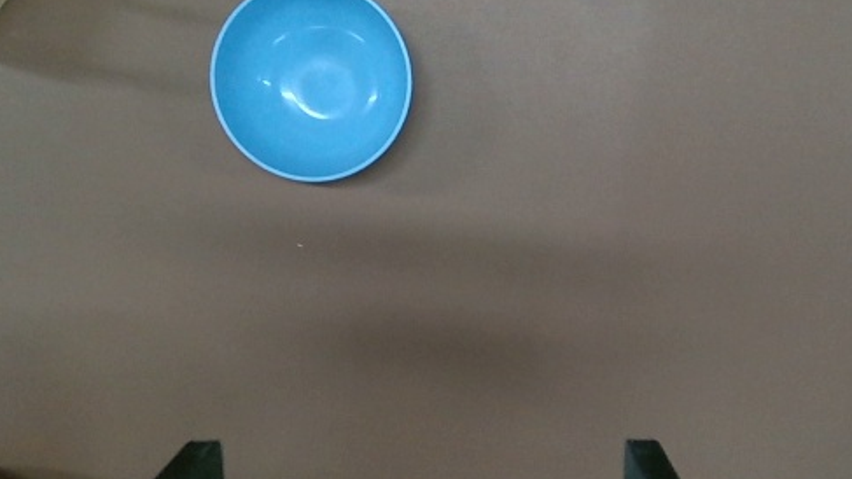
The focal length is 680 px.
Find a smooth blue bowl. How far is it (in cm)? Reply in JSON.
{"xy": [310, 60], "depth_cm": 48.3}
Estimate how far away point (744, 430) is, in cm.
53.6
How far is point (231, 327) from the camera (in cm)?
52.6
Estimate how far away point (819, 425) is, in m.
0.535
